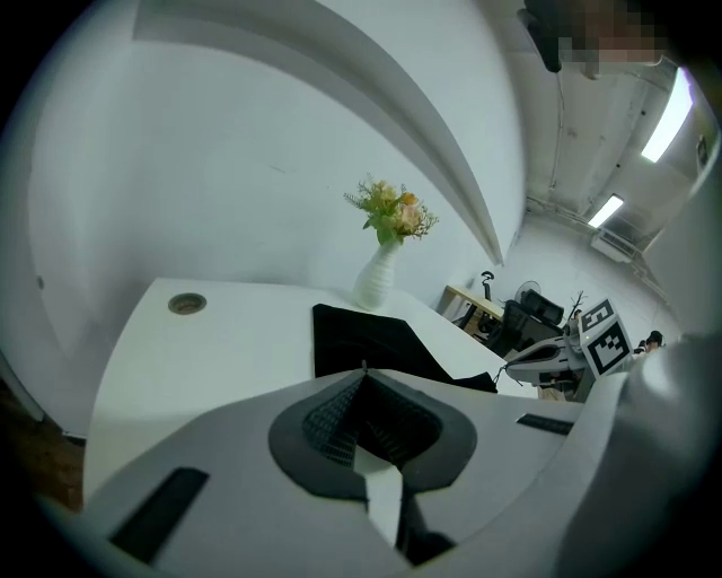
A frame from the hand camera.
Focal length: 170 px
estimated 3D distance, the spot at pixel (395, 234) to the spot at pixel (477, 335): 277.3 centimetres
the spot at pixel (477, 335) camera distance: 232.4 centimetres
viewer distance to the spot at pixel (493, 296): 368.4 centimetres
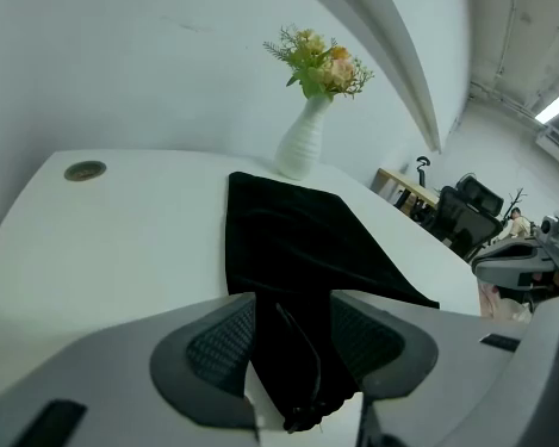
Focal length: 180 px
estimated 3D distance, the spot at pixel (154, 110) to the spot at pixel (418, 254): 72.0 centimetres
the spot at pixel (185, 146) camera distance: 48.6 centimetres
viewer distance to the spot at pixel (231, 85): 43.7 centimetres
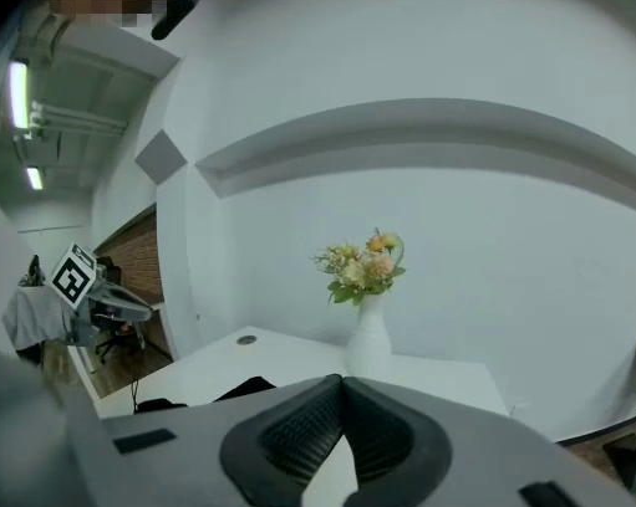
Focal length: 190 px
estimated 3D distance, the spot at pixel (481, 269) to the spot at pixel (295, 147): 82.3 centimetres
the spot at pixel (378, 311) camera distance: 34.6 centimetres
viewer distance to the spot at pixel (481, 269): 47.1 centimetres
